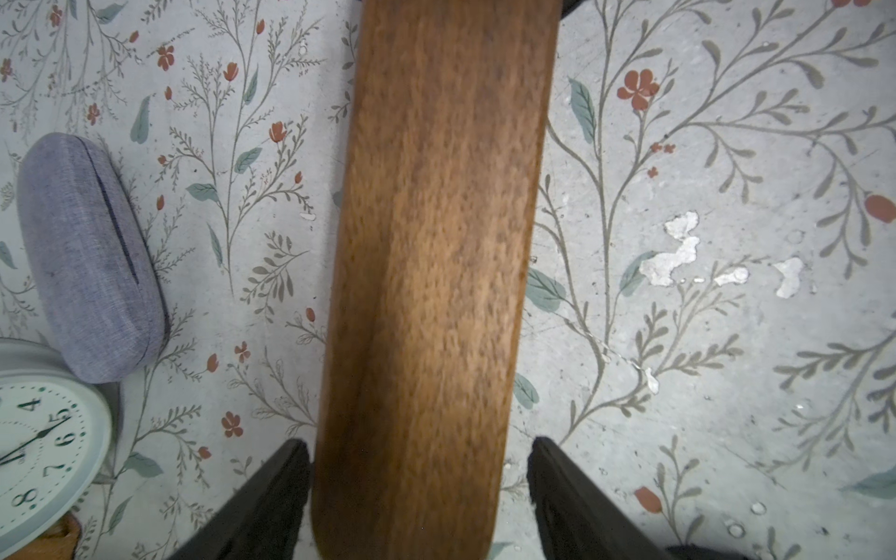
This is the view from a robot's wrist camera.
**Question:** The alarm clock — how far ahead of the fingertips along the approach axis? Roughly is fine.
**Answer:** Roughly 7 centimetres

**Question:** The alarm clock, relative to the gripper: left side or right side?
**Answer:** Left

